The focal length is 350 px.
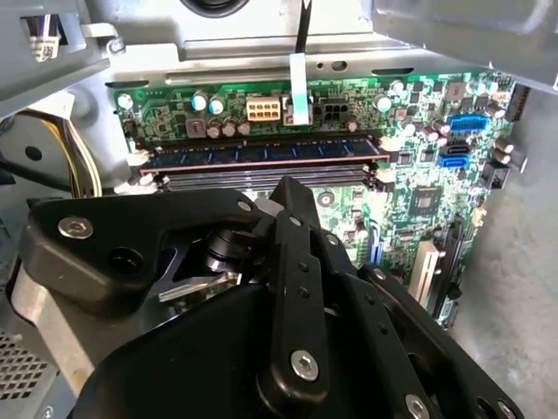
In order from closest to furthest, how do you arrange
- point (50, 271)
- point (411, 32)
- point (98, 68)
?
point (50, 271), point (411, 32), point (98, 68)

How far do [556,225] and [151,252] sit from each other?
0.740ft

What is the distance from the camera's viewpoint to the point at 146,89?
0.195m

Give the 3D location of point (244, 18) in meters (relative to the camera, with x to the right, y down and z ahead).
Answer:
(-0.019, -0.107, 0.193)

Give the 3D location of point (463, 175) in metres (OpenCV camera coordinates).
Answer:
(0.127, -0.023, 0.235)

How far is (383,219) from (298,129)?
0.095 metres

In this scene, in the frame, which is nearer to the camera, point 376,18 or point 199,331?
point 199,331

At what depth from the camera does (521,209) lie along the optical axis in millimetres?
223

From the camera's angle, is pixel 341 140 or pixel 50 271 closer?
pixel 50 271

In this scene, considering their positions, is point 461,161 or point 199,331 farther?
point 461,161

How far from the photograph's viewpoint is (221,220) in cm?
10.0

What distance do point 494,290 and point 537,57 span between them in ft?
0.733

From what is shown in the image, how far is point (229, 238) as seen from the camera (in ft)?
0.348

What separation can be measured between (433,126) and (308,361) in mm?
195

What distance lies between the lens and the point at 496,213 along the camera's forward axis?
246mm

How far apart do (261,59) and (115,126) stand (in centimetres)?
10.0

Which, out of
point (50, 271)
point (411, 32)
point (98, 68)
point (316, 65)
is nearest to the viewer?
point (50, 271)

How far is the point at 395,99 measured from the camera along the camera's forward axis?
206 millimetres

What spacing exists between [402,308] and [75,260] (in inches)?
3.47

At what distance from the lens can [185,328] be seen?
0.220 feet

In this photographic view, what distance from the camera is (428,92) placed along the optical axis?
206mm

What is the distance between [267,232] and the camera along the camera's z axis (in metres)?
0.114

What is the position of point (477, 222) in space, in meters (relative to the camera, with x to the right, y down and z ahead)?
(0.148, 0.010, 0.254)
